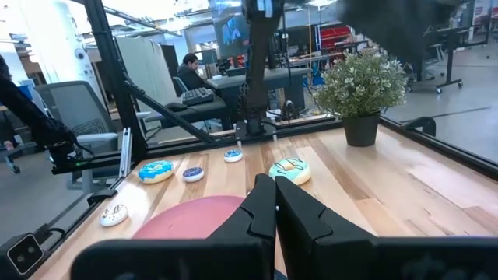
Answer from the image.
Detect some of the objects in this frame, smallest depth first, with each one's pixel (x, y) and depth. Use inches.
1. pink plate: [198, 218]; 16.4 in
2. toy donut: [111, 216]; 18.6 in
3. toy donut: [295, 169]; 19.7 in
4. potted plant: [358, 88]; 21.0 in
5. toy donut: [194, 174]; 23.5 in
6. toy donut: [159, 171]; 23.9 in
7. toy donut: [236, 155]; 26.4 in
8. black desk: [218, 109]; 43.8 in
9. computer keyboard: [199, 96]; 48.9 in
10. gray office chair: [75, 103]; 68.0 in

